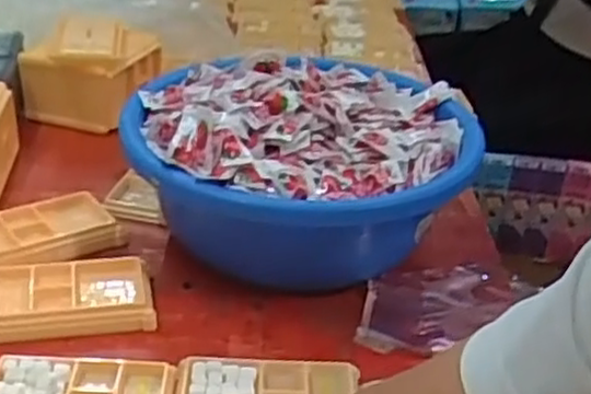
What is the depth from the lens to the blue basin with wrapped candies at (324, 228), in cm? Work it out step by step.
Edges: (119, 140), (485, 151)
Real span parallel to the image plane: about 34.3 cm
Apparent span = sqrt((485 - 119)^2 + (151 - 140)^2) = 366 px
Focal length: about 810 px
Distance from the camera = focal length * real span / apparent span = 810 * 34.3 / 366 = 75.9 cm
